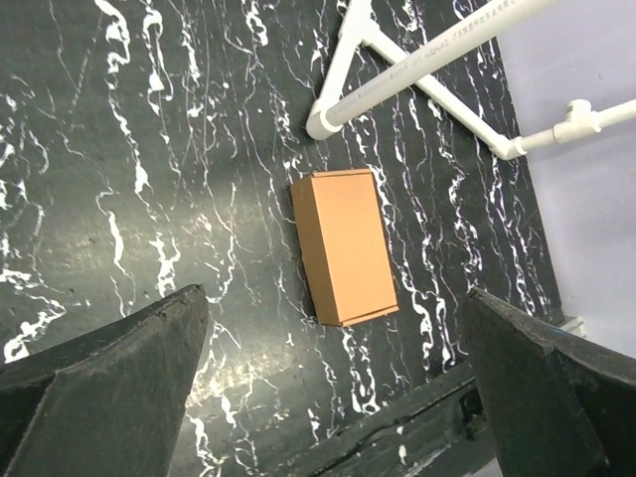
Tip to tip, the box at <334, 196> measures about one hundred eighty-two millimetres.
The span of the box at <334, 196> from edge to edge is one hundred seven millimetres.
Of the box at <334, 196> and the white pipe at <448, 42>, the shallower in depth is the white pipe.
